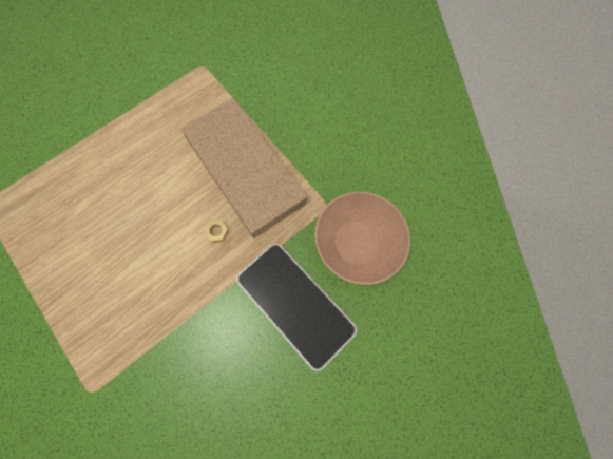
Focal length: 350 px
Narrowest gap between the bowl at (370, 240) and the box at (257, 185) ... 1 in
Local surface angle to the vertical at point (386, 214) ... 35°
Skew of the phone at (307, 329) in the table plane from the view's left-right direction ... 46°
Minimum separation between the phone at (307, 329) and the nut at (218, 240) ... 2 in
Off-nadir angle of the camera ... 15°
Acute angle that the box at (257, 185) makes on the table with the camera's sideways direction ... 55°
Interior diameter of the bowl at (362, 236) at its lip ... 4 in
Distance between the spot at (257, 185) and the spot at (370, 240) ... 6 in
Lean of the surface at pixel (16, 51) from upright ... 90°
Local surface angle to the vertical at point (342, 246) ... 89°
